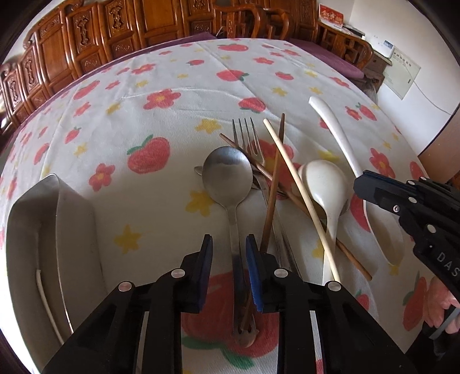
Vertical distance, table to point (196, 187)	0.0 centimeters
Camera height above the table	13.6 centimeters
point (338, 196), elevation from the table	2.2 centimeters
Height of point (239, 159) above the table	1.5 centimeters
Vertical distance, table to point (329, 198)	2.1 centimeters
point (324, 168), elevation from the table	2.2 centimeters
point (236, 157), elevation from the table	1.6 centimeters
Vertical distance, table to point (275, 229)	0.0 centimeters
